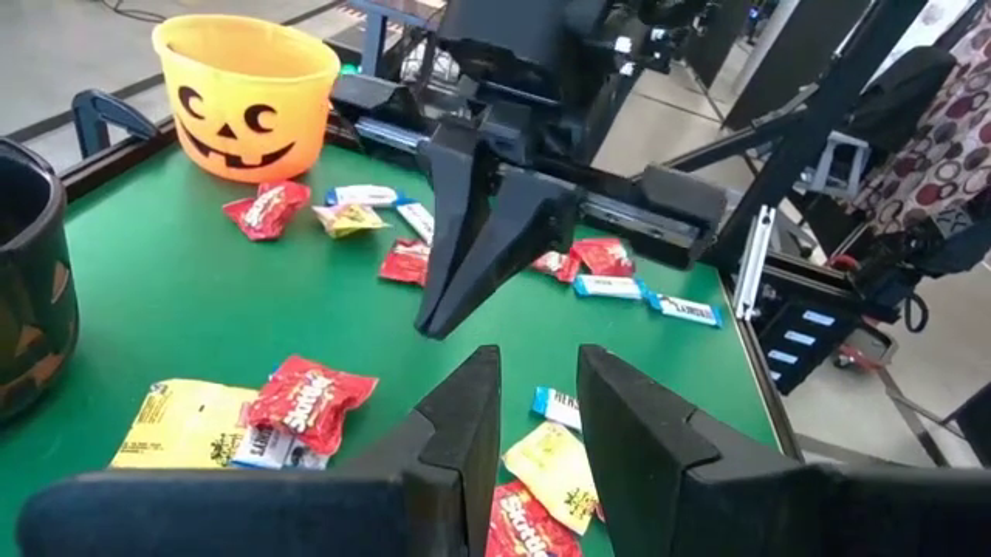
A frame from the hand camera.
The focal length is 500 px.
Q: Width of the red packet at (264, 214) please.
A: Probably around 7.8 cm.
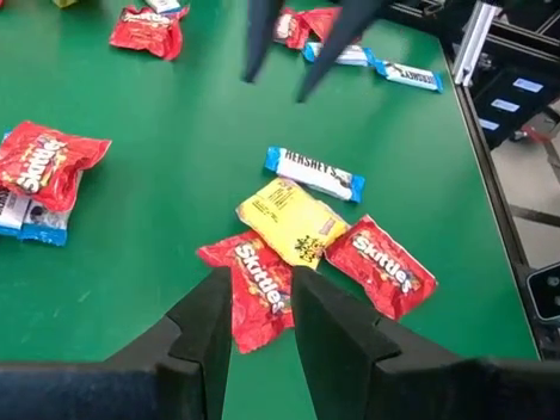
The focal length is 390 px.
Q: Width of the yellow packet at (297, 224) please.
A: Probably around 7.1 cm.
